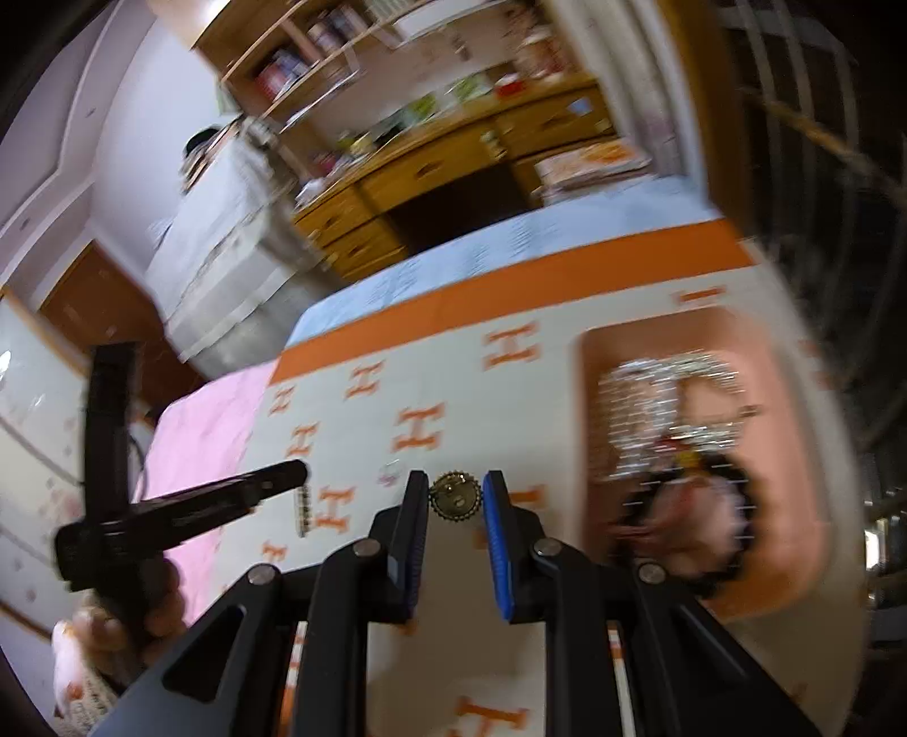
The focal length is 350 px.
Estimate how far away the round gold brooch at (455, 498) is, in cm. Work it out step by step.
True span: about 2.0 cm
Opposite edges: (455, 470), (455, 522)
Span in the image = 522 - 470 = 52 px
Distance from the camera = focal length * true span / span in the image = 350 * 2.0 / 52 = 13.5 cm
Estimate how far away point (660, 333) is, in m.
0.195
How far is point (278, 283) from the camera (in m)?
1.294
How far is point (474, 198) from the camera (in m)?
1.087
